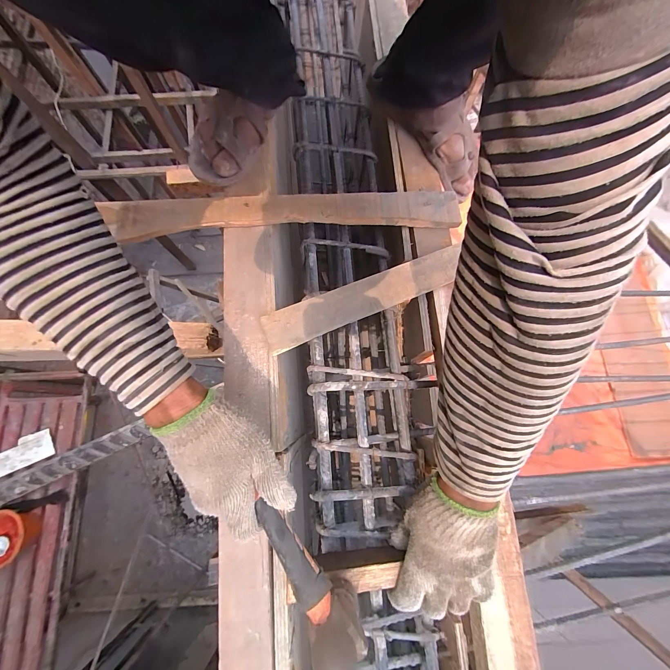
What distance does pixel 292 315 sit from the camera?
41.2 centimetres

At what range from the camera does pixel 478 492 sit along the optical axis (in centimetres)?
27.8

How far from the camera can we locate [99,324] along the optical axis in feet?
0.794

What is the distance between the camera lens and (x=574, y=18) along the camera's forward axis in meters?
0.116

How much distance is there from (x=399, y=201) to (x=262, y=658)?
0.584 m

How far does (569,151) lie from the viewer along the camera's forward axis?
0.141 metres

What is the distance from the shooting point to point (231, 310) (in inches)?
16.65

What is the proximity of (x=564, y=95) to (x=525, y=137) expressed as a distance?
0.019 m

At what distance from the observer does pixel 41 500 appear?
1647 mm

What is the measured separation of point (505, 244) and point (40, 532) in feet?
8.088

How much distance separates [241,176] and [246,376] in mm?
301

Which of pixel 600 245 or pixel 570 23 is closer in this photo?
pixel 570 23

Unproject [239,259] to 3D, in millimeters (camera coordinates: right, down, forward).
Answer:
(-137, -109, 442)

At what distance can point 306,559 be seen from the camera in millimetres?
276

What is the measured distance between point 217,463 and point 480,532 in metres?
0.259

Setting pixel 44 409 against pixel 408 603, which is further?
pixel 44 409

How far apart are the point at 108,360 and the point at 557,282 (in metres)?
0.312

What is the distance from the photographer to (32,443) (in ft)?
5.505

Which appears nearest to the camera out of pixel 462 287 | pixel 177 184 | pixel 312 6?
pixel 462 287

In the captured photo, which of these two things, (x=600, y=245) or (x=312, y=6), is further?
(x=312, y=6)

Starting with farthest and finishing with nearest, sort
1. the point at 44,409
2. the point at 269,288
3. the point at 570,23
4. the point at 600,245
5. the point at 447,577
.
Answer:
the point at 44,409 > the point at 269,288 > the point at 447,577 > the point at 600,245 > the point at 570,23

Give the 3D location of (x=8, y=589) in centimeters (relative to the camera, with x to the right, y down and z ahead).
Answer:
(-168.0, 131.0, 158.9)

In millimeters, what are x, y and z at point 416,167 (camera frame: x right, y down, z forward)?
(134, -273, 503)
